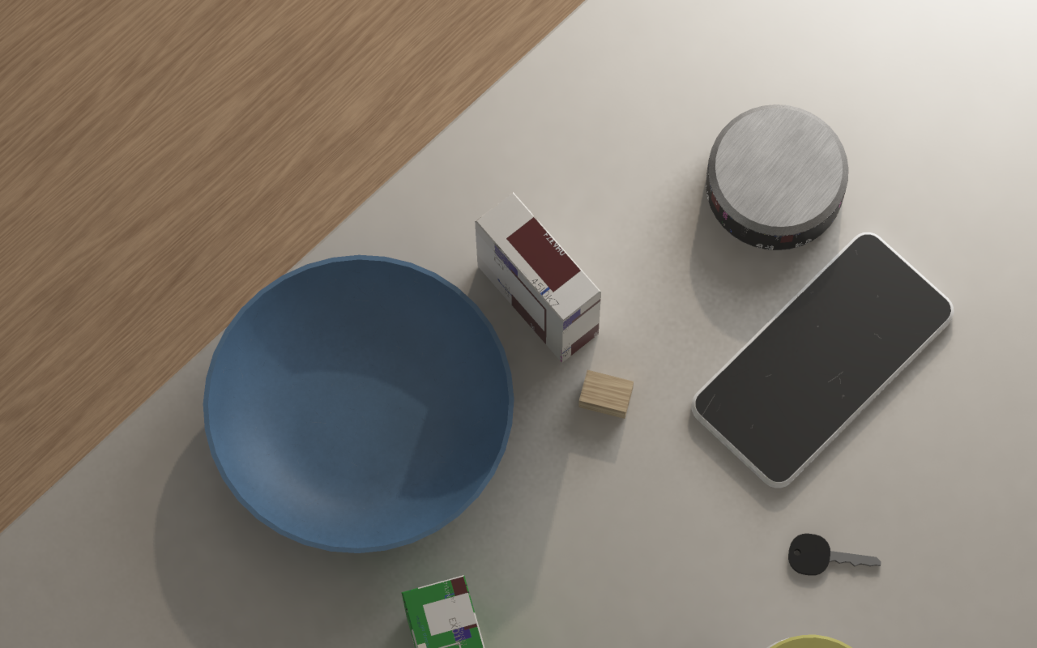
* **depth at the phone near (821, 360):** 1.71 metres
* **measured depth of the key near (821, 556):** 1.68 metres
* **the point at (1017, 355) to the phone near (821, 360) straight line:** 0.12 metres
* **viewer distance to the bowl near (358, 403):** 1.71 metres
* **camera-to-block near (606, 394) distance:** 1.70 metres
* **the point at (803, 114) ↔ the block near (606, 394) distance:** 0.21 metres
* **est. distance the key near (821, 556) to the bowl near (358, 403):** 0.29 metres
